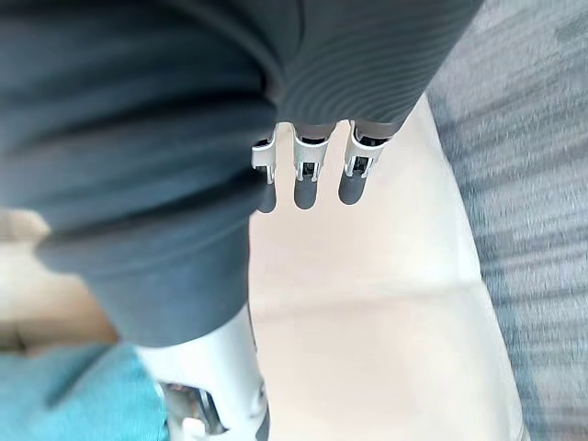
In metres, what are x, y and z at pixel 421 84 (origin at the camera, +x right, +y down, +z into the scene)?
(0.039, -0.043, 0.082)

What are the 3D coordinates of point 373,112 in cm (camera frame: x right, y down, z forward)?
(2.7, -3.8, 8.8)

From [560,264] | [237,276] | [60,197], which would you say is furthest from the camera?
[560,264]

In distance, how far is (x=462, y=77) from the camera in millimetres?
513

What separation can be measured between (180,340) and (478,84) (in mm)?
638

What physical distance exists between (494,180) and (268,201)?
488mm

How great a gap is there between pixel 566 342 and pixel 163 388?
1.892 feet

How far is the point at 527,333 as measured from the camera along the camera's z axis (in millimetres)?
439

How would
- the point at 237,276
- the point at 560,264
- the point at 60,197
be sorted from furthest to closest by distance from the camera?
the point at 560,264
the point at 237,276
the point at 60,197

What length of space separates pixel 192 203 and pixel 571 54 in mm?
651

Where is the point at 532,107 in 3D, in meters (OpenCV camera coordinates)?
(0.401, -0.202, 0.449)

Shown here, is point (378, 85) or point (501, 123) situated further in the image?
point (501, 123)

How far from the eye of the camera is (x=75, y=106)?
0.041 m

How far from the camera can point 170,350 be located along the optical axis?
70 mm

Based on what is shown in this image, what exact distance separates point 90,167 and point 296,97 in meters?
0.052

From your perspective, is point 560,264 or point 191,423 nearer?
point 191,423

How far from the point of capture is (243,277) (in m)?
0.073

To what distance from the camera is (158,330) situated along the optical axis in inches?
2.59

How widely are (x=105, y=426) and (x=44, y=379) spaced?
100 mm

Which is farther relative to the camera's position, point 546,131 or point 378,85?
point 546,131

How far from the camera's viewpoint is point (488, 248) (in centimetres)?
47.5

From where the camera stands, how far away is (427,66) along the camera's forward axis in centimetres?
7.4

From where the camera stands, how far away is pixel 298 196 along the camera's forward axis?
190 mm
